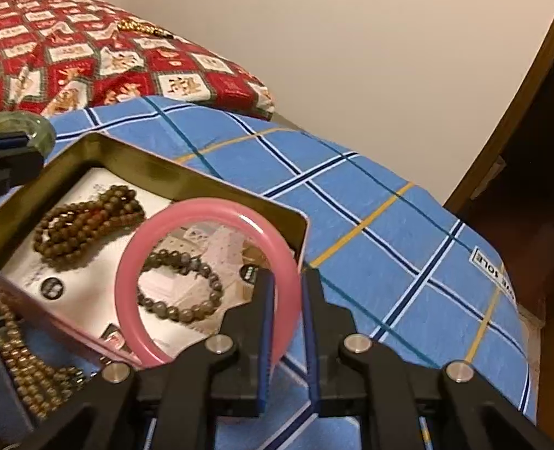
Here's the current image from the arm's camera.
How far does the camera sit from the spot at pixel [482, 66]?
35.8 inches
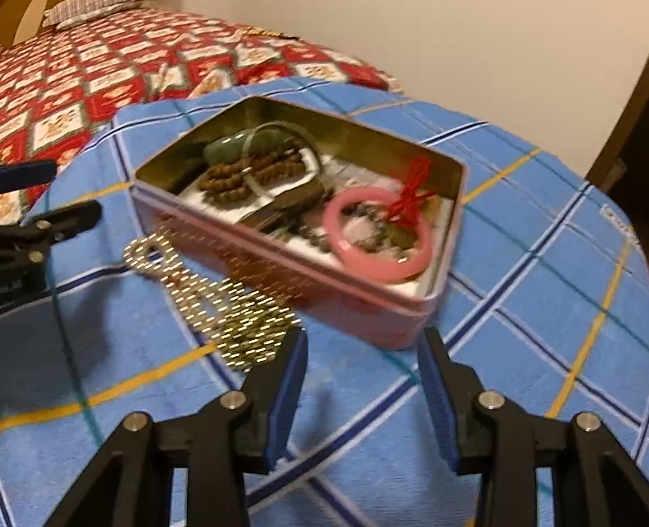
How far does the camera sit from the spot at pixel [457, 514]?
4.6 inches
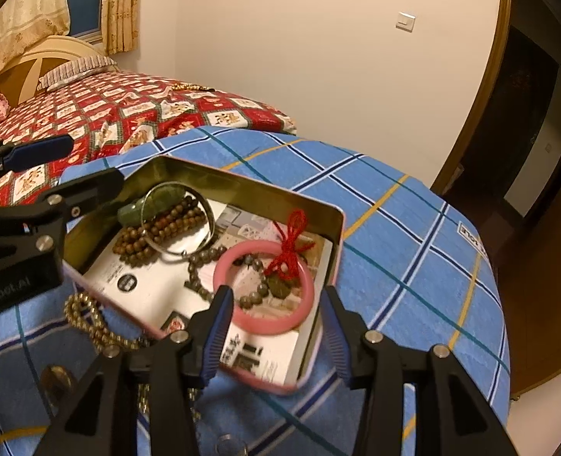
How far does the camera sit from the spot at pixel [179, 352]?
2.6 inches
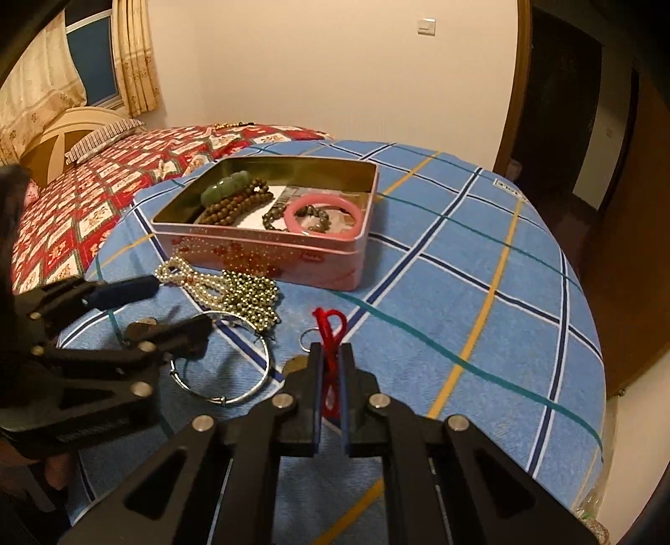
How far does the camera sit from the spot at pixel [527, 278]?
7.4 inches
